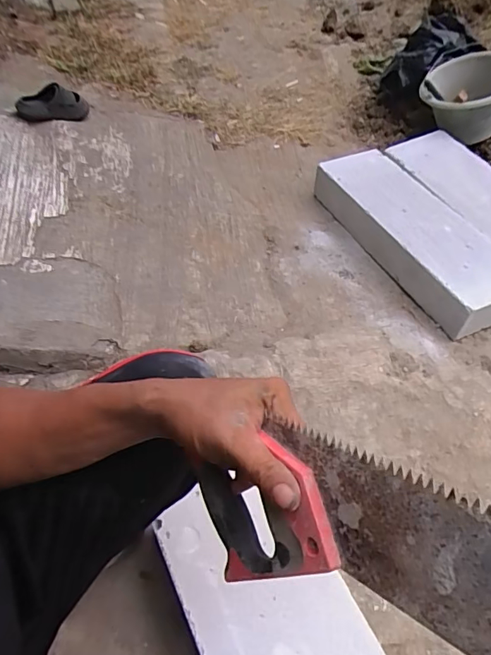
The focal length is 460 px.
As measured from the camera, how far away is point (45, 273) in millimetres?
900

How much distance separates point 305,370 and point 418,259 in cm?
36.0

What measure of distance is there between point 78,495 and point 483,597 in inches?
13.72

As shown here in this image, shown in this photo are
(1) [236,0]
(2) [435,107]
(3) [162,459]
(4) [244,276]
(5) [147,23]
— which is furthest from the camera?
(1) [236,0]

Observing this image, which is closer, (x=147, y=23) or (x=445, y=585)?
(x=445, y=585)

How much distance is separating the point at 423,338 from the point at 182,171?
743 millimetres

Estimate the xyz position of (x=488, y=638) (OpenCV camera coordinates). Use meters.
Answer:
(0.114, 0.146, 0.217)

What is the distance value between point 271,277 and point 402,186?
0.415 m

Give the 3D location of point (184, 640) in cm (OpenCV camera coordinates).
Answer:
(-8.4, 42.8, 62.7)

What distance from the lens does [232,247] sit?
1.126m

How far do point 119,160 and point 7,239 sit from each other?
15.01 inches

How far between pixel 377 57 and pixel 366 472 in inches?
70.64

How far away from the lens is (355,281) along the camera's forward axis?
43.74 inches

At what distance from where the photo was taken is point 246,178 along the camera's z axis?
131.9 cm

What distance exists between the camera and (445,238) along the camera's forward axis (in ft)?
3.441

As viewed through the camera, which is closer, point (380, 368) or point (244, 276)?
point (380, 368)

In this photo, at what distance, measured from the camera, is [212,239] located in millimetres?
1127

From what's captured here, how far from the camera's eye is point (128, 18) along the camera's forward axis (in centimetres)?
167.3

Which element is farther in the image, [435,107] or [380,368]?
[435,107]

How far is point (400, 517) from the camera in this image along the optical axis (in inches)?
9.94

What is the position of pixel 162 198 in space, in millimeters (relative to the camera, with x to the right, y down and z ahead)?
(-207, -323, 1155)

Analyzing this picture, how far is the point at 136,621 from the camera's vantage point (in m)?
0.637

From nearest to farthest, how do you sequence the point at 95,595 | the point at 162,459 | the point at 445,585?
the point at 445,585 < the point at 162,459 < the point at 95,595
